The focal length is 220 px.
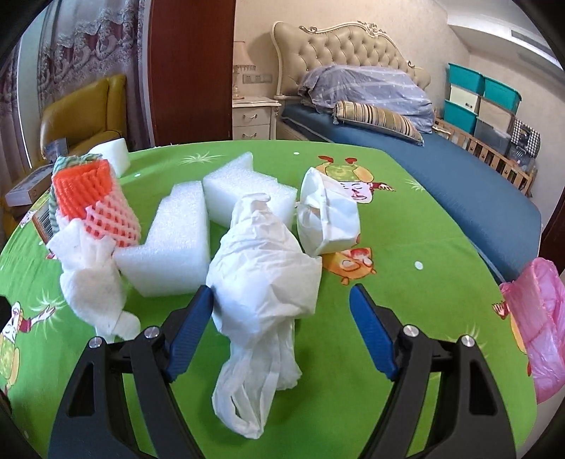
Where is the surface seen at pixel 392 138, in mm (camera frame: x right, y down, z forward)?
(625, -533, 1035)

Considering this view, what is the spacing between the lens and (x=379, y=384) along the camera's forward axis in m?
0.107

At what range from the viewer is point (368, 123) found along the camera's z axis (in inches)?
41.12

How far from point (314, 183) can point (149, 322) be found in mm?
166

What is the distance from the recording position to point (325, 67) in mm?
1247

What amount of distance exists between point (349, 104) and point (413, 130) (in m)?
0.418

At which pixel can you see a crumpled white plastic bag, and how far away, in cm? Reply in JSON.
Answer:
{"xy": [261, 282], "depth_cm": 10.1}

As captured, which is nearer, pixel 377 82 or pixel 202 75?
pixel 202 75

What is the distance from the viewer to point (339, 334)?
136mm

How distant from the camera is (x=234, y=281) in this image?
0.341 feet

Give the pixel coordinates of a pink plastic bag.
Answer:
(544, 325)

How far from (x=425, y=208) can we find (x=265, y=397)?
0.307 m

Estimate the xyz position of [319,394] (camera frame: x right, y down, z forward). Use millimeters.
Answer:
(23, 99, 105)

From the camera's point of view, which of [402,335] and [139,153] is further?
[139,153]

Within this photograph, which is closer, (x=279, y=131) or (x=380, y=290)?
(x=380, y=290)

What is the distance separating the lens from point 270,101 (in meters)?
1.395

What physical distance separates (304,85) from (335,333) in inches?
66.85

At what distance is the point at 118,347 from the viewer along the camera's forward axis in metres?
0.062

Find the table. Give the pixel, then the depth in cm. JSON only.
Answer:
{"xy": [424, 254], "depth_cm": 19.7}

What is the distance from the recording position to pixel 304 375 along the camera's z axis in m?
0.114
